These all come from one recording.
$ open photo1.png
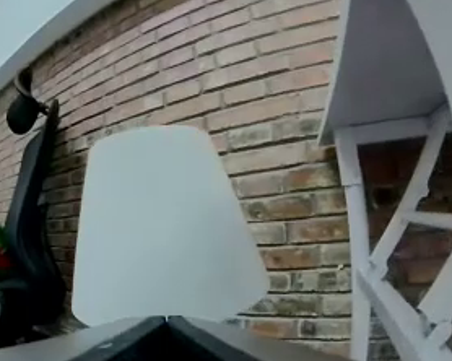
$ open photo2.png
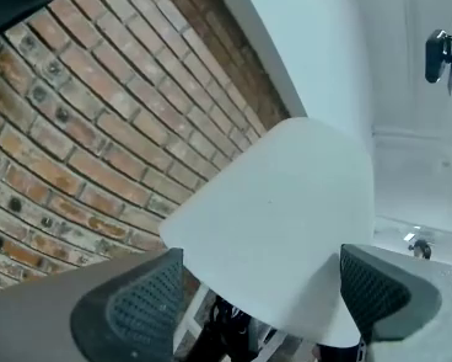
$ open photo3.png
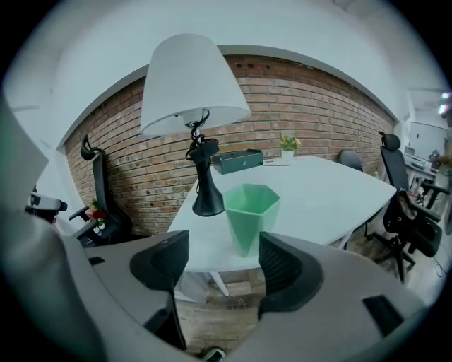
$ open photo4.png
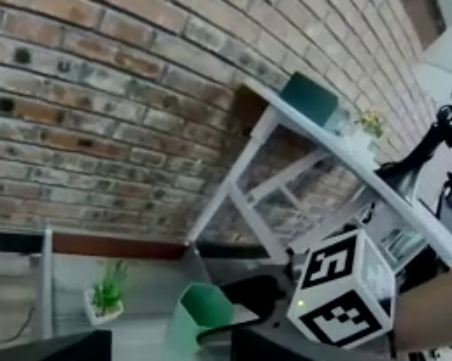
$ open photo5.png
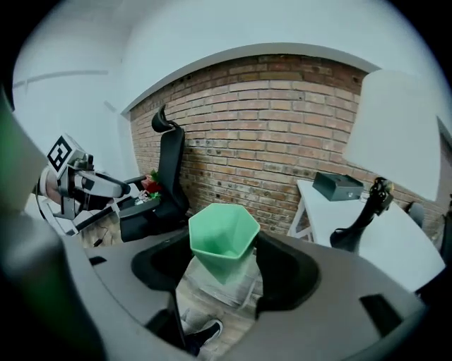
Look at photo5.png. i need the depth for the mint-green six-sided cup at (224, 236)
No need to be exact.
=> approx. 12 centimeters
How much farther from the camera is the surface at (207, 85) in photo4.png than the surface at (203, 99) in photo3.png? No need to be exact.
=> 57 centimeters
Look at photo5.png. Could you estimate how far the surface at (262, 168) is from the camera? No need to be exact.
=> approx. 64 centimeters
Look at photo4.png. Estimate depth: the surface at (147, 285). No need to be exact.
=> approx. 50 centimeters
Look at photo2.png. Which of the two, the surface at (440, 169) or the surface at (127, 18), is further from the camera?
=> the surface at (440, 169)
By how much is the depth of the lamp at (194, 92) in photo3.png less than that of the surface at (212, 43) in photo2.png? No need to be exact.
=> 44 centimeters
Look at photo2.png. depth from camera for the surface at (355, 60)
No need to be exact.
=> approx. 115 centimeters
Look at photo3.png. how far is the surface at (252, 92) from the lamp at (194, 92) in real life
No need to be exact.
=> approx. 65 centimeters
